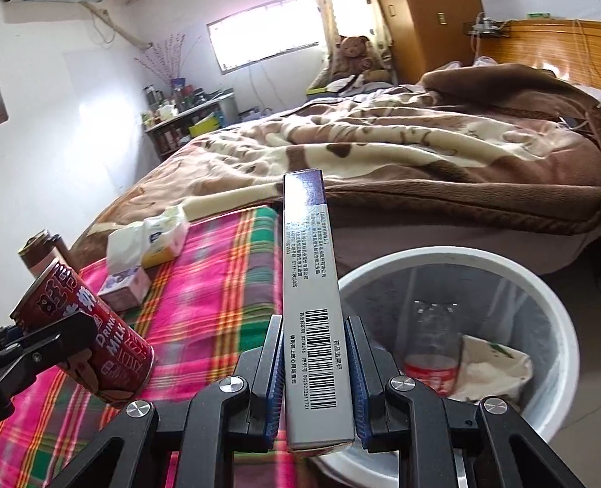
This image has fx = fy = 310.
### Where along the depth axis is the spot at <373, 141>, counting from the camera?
74.7 cm

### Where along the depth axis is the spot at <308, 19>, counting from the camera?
211.2 cm

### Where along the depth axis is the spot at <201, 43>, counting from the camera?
221.1 cm

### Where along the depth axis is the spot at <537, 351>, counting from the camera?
20.8 cm

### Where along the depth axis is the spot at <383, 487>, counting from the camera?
13.5 cm

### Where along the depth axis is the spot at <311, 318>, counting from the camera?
10.5 cm

